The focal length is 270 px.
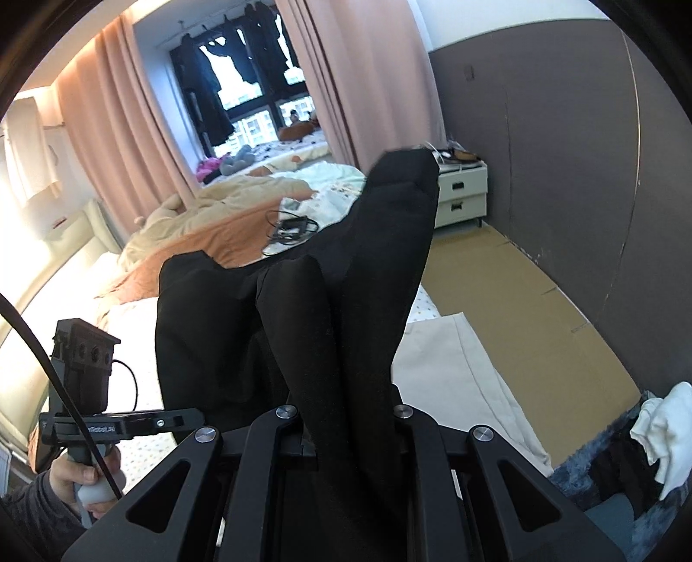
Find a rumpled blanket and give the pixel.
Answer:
(208, 216)

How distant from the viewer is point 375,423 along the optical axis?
0.077 m

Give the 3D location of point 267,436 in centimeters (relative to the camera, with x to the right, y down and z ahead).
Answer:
(-2.2, 4.2, 6.9)

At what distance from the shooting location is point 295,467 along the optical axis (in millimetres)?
70

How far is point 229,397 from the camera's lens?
17.1 cm

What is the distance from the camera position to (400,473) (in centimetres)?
6.9

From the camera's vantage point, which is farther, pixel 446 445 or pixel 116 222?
pixel 116 222

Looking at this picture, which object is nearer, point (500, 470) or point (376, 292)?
point (500, 470)

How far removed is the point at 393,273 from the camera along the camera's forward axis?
3.69 inches

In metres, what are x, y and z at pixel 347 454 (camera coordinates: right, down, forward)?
(0.001, 0.051, 0.075)

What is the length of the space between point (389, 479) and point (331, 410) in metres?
0.029

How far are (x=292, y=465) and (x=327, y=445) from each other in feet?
0.042

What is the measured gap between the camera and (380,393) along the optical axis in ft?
0.266

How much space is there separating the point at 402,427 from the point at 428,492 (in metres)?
0.030

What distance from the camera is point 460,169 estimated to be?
4.609 feet

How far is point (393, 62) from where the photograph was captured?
130.8 centimetres

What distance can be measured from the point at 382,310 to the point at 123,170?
88.86 inches

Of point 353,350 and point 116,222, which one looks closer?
point 353,350

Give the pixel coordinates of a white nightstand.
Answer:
[461, 196]
